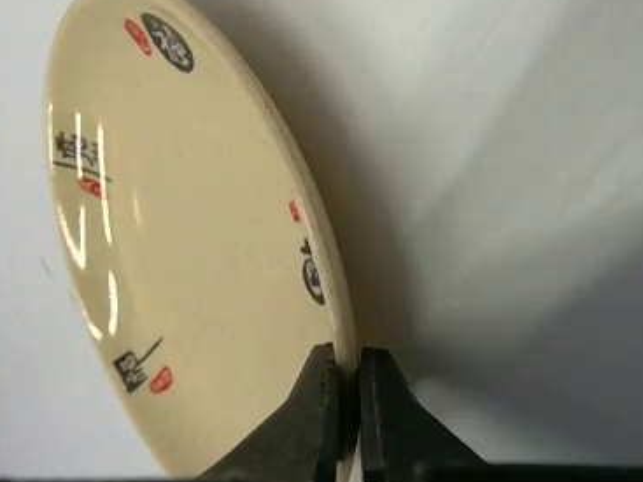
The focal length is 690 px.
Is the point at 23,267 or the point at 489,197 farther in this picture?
the point at 23,267

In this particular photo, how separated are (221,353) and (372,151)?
0.095 m

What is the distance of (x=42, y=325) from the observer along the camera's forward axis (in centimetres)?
38.1

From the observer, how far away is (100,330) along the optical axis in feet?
0.806

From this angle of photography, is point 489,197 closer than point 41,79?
Yes

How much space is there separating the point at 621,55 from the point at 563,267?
0.116 ft

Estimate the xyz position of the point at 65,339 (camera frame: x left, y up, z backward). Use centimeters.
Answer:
(13.1, -5.0, -35.7)

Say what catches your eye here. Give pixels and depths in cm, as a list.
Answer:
- tilted cream plate (181, 239): 20.6 cm

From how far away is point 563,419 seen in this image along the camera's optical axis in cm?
12.3

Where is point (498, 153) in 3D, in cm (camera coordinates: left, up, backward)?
(-3.0, 1.5, -11.7)

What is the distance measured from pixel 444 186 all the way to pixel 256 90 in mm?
43

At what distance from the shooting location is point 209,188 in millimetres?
185

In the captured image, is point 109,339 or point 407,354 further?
point 109,339

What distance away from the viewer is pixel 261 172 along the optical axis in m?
0.163

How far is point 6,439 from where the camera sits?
0.595m

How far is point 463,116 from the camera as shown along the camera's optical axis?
121 millimetres

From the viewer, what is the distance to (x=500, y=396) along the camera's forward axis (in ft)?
0.438

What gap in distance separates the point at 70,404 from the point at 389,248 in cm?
30.4
